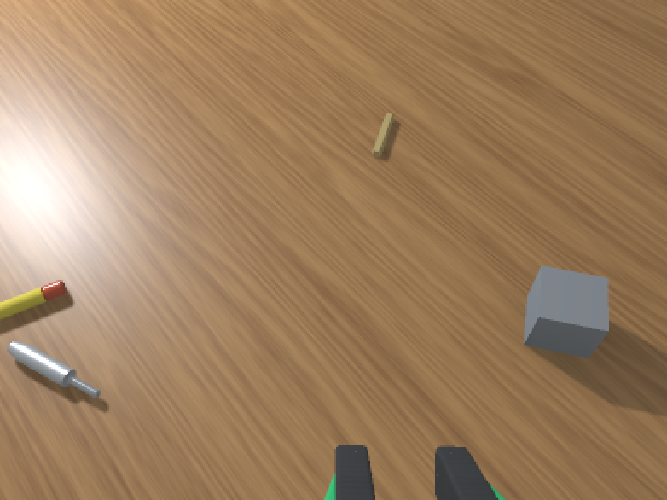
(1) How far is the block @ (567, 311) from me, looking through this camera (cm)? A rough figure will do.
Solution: 29 centimetres
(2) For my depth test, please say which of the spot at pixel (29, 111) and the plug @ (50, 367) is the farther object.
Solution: the spot at pixel (29, 111)
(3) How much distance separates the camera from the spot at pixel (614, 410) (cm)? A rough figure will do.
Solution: 29 centimetres
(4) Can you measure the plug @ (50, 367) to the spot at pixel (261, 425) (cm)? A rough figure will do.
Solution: 11 centimetres
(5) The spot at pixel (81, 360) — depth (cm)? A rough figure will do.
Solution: 31 centimetres
